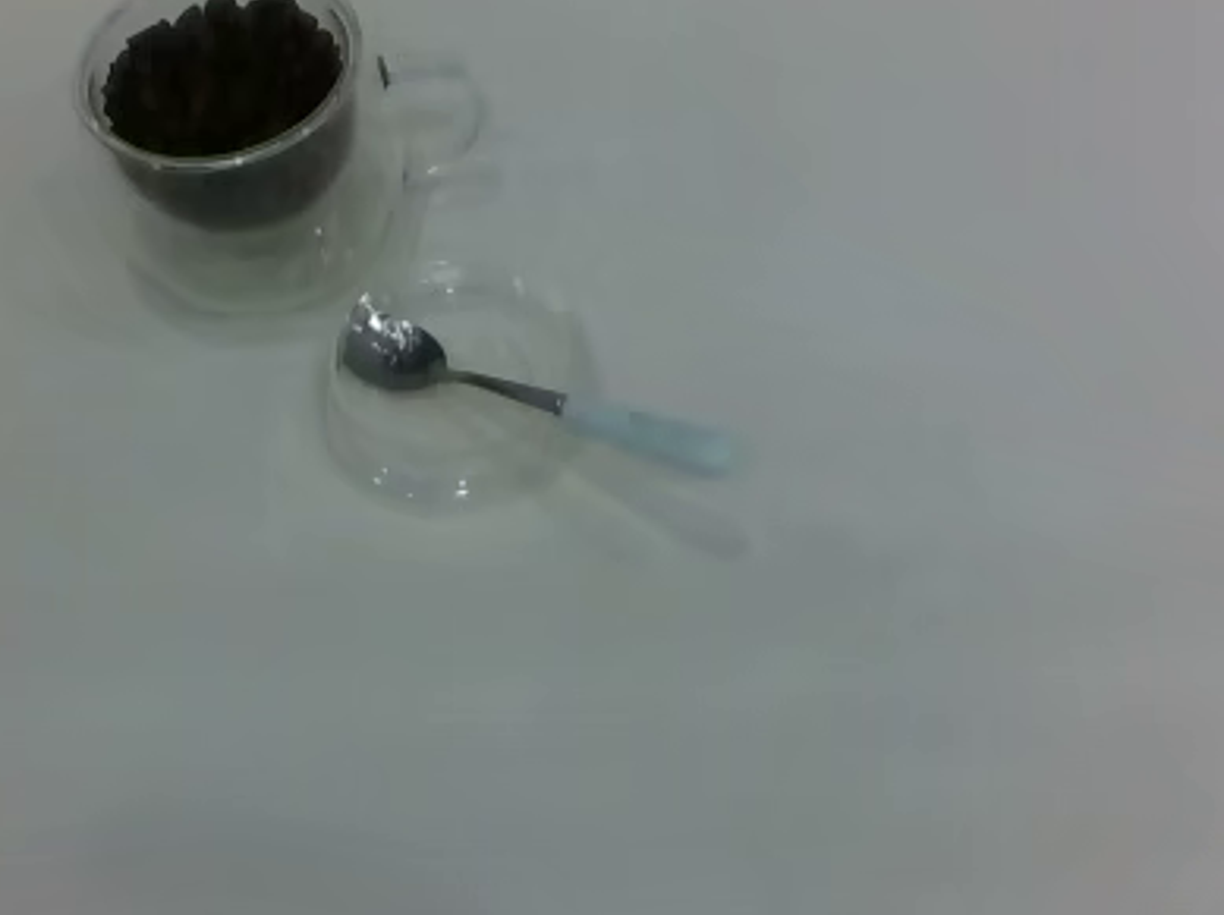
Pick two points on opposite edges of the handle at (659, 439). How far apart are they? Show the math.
Physical size ≈ 5.3 cm
Endpoints: (562, 416), (733, 458)
Size in the image = sqrt((733 - 562)^2 + (458 - 416)^2) = 176 px
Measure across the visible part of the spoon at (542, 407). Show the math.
Physical size ≈ 12.6 cm
Endpoints: (347, 334), (721, 474)
Size in the image = sqrt((721 - 347)^2 + (474 - 334)^2) = 399 px
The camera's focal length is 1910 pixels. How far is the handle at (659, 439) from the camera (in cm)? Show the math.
Distance from the camera = focal length * physical size / size in the image = 1910 * 5.3 / 176 = 57.5 cm
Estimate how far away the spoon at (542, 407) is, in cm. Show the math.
Distance from the camera = focal length * physical size / size in the image = 1910 * 12.6 / 399 = 60.3 cm
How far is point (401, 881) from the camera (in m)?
0.503
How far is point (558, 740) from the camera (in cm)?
51.9
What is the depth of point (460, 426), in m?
0.578
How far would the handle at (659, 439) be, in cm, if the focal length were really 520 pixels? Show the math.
Distance from the camera = focal length * physical size / size in the image = 520 * 5.3 / 176 = 15.7 cm
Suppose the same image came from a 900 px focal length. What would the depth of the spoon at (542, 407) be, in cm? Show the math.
Distance from the camera = focal length * physical size / size in the image = 900 * 12.6 / 399 = 28.4 cm
